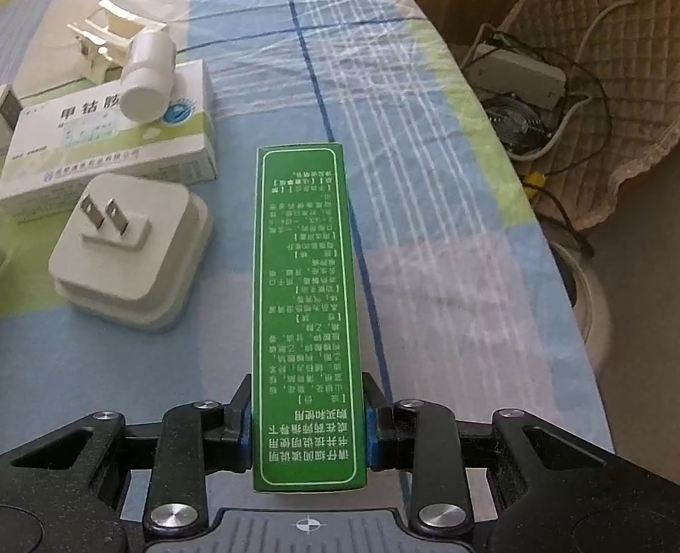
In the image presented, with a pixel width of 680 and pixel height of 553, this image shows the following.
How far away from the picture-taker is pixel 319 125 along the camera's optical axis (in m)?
0.241

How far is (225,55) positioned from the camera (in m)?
0.265

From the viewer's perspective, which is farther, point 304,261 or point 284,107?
point 284,107

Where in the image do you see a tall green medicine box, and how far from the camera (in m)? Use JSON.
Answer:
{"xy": [306, 310], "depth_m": 0.122}

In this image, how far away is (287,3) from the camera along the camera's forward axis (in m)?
0.291

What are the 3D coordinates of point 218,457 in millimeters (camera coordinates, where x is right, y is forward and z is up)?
(-26, 91, -40)

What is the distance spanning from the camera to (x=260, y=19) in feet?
0.928

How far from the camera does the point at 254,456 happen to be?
105 mm

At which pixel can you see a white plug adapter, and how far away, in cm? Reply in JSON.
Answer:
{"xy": [132, 249], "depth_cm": 17.0}

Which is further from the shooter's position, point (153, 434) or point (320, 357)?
point (320, 357)

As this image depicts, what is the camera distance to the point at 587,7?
0.545 meters

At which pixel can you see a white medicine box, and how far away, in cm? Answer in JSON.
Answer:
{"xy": [107, 145], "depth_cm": 20.3}

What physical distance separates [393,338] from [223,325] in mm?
73

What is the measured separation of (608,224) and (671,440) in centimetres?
37.6

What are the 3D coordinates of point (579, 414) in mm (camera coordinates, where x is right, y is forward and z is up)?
(109, 179, -61)

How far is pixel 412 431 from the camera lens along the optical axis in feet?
0.318

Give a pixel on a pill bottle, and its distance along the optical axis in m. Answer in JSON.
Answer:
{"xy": [147, 77], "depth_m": 0.190}

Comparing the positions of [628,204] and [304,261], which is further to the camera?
[628,204]

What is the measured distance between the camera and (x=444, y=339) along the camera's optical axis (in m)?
0.193

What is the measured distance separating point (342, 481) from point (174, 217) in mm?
128

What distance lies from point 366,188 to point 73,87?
0.712ft
